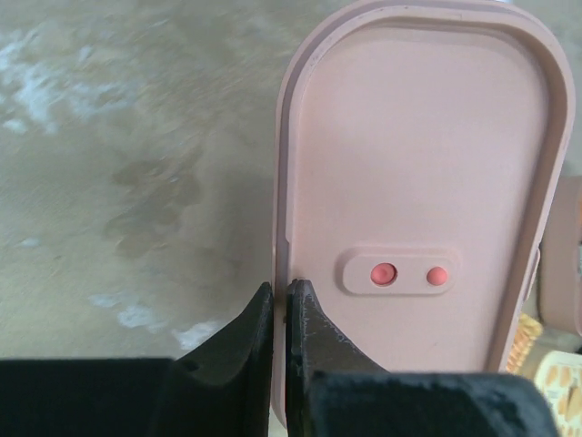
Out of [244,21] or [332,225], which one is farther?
[244,21]

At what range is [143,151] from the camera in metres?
0.210

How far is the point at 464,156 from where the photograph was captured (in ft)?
0.431

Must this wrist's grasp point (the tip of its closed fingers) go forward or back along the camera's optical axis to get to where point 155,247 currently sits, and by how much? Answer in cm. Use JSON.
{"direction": "forward", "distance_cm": 6.7}

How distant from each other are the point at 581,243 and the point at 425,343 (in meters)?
0.442

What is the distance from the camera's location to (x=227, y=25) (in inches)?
9.19

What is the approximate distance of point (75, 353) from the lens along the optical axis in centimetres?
19.6

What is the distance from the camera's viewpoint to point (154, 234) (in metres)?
0.214

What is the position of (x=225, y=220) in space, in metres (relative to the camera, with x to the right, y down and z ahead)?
(-0.038, 0.001, 0.235)

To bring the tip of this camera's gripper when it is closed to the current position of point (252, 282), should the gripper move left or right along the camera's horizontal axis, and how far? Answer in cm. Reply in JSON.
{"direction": "left", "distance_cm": 2.3}

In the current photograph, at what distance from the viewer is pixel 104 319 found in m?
0.203

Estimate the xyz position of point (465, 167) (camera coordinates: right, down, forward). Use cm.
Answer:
(6.1, -1.8, 13.3)

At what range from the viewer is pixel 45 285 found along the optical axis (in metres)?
0.189

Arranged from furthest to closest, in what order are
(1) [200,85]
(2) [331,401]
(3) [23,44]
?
(1) [200,85] > (3) [23,44] > (2) [331,401]

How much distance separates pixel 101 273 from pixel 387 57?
169 mm

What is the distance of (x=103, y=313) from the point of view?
20.2cm

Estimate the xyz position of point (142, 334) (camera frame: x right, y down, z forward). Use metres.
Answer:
(-0.080, 0.062, 0.212)

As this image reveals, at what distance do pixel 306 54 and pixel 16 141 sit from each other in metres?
0.144

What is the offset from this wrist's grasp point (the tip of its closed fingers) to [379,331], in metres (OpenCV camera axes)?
(0.036, 0.020, 0.006)

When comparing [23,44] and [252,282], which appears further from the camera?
[252,282]

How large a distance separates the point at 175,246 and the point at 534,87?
0.183 m

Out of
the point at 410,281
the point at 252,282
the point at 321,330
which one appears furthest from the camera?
the point at 252,282

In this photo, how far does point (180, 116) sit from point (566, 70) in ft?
0.589

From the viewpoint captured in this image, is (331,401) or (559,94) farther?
(559,94)

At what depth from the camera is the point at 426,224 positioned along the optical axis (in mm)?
139

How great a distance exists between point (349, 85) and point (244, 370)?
0.090 m

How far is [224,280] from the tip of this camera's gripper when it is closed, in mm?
97
